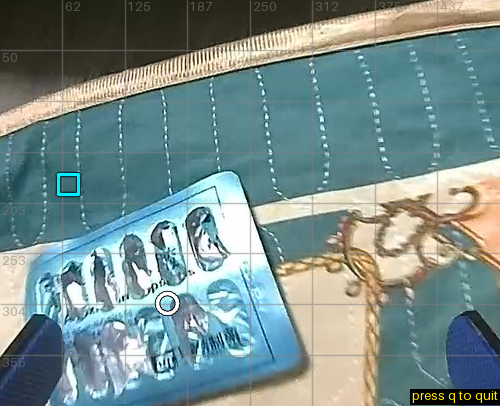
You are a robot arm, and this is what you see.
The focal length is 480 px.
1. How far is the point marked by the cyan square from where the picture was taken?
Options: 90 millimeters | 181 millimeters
181 millimeters
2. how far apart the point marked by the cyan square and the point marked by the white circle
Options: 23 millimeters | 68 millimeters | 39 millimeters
68 millimeters
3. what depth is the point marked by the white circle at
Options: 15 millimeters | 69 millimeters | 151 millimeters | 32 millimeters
151 millimeters
